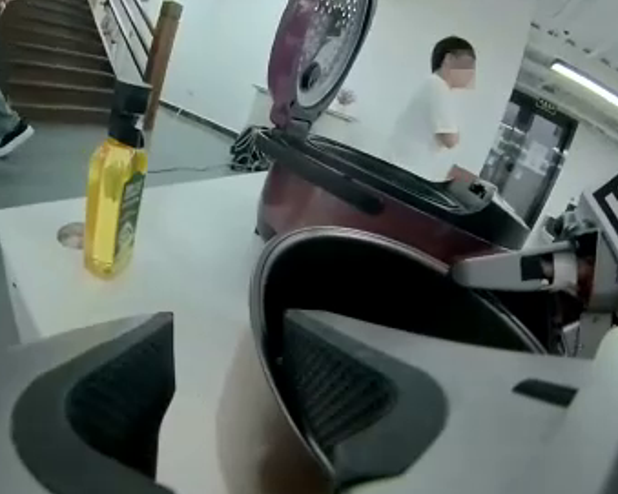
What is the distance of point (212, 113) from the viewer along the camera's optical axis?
3.134 metres

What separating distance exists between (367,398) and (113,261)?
0.277 m

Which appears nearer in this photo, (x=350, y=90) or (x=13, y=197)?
(x=13, y=197)

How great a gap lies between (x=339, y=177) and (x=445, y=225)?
0.392ft

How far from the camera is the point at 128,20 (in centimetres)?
181.1

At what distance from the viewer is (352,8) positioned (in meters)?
0.347

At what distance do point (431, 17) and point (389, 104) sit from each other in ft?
3.191

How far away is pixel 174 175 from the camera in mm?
1666

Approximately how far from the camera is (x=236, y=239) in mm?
432

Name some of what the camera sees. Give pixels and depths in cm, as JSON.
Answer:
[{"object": "yellow bottle", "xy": [115, 195], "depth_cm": 21.0}]

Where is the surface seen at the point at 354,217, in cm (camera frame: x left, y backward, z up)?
(-5.1, -31.1, 3.1)

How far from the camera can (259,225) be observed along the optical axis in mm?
412

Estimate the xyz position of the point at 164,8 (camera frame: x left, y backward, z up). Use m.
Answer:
(1.172, -1.588, 2.085)

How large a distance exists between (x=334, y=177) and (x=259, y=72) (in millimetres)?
3190

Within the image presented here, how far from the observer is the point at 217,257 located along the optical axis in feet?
1.236

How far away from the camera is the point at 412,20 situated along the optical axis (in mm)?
2122

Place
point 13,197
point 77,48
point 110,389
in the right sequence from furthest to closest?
point 77,48, point 13,197, point 110,389
